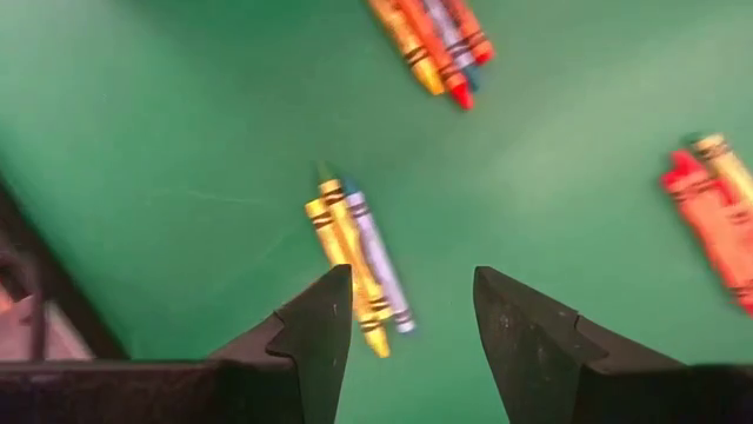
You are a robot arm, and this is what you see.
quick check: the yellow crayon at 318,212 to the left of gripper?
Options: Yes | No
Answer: Yes
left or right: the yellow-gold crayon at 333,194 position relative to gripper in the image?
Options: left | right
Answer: left
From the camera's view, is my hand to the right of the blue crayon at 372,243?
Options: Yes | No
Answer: Yes
